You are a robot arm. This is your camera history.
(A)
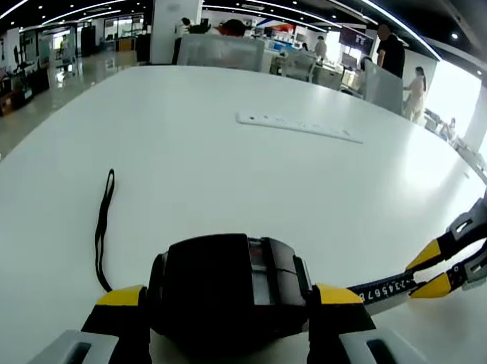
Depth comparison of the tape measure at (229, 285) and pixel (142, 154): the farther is pixel (142, 154).
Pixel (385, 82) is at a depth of 109.8 centimetres.
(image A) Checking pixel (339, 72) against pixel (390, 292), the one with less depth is pixel (390, 292).
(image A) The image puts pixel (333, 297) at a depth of 8.4 centimetres.
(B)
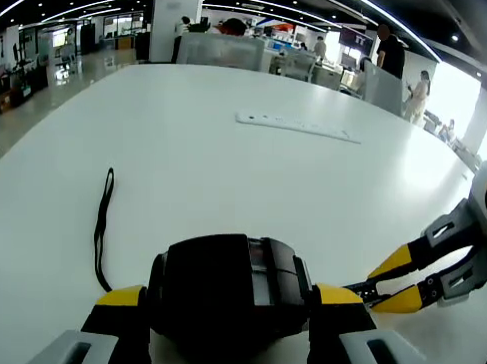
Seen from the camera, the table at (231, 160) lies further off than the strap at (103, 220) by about 11.0 centimetres.
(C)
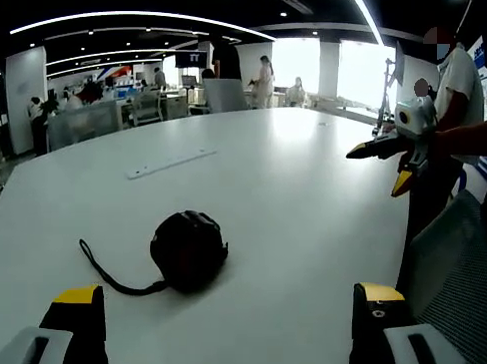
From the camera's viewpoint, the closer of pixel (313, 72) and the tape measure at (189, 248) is the tape measure at (189, 248).
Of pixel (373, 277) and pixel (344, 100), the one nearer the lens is pixel (373, 277).
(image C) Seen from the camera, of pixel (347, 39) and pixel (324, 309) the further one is pixel (347, 39).
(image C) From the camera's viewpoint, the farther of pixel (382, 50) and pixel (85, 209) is pixel (382, 50).
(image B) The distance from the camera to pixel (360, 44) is 280.7 centimetres.
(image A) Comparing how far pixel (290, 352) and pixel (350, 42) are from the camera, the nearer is pixel (290, 352).
